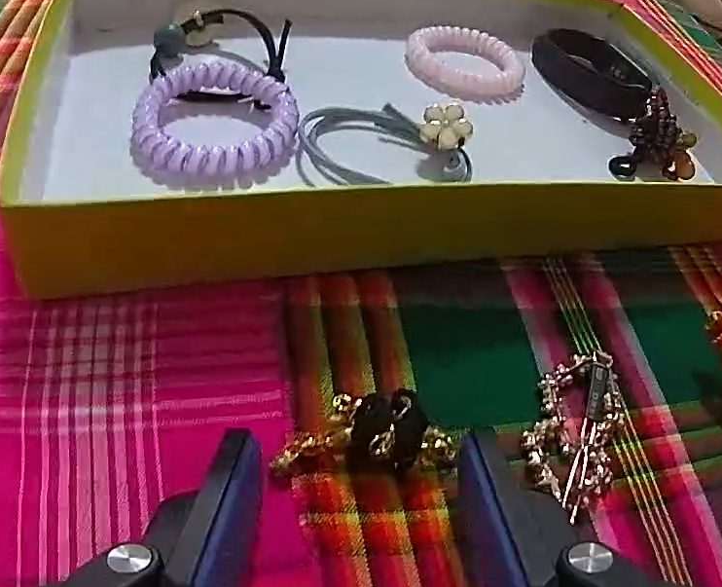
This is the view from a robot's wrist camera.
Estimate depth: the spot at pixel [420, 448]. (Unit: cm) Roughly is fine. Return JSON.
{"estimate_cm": 13}

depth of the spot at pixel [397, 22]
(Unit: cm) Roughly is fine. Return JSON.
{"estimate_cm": 26}

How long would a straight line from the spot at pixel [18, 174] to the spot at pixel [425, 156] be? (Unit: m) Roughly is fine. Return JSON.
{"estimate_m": 0.13}

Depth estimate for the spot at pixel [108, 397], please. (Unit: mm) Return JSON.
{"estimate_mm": 129}

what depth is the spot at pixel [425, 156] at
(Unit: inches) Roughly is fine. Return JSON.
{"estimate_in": 8}

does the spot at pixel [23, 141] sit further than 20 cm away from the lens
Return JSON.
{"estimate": false}

